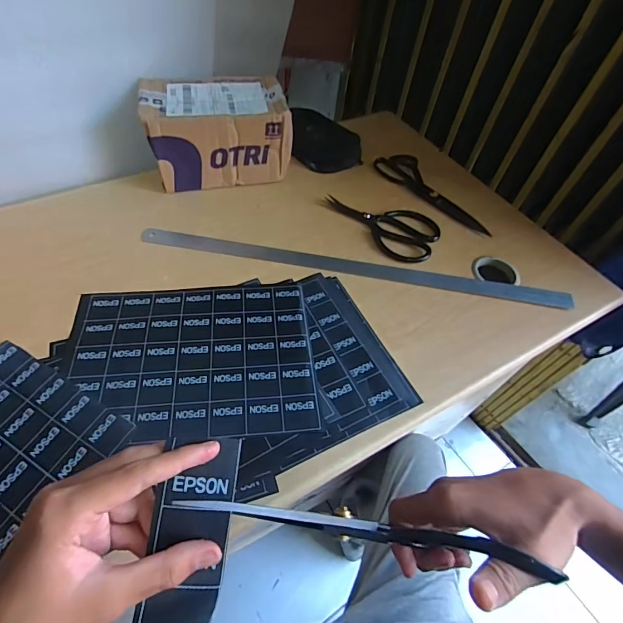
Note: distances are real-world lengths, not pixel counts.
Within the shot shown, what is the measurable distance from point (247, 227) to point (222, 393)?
0.929ft

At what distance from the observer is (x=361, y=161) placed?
2.394ft

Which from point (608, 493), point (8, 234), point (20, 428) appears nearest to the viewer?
point (20, 428)

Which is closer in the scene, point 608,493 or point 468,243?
point 468,243

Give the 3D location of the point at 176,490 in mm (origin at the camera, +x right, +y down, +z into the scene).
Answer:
(-79, 104, 227)

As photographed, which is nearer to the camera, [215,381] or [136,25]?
[215,381]

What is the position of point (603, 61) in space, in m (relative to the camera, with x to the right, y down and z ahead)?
(0.468, -0.403, 0.636)

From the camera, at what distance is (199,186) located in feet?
2.11

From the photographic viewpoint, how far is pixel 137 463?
0.21 meters

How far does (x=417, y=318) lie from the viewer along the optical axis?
53.1 centimetres

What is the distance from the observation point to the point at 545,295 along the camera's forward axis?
573mm

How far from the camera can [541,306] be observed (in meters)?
0.56

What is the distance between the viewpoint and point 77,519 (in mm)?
189

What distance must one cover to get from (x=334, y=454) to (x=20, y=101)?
709 mm

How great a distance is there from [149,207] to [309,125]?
0.35 metres

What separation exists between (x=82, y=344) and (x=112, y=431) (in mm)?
123

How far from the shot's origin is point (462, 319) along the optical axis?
0.54 metres

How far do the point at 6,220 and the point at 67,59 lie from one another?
28.9 centimetres

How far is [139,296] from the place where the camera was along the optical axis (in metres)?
0.52

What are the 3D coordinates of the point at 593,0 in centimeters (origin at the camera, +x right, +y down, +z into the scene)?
(43.7, -48.5, 61.0)

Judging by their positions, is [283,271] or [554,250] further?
[554,250]

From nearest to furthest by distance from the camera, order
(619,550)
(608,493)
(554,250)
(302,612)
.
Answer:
1. (619,550)
2. (554,250)
3. (302,612)
4. (608,493)

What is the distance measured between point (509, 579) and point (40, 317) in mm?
540
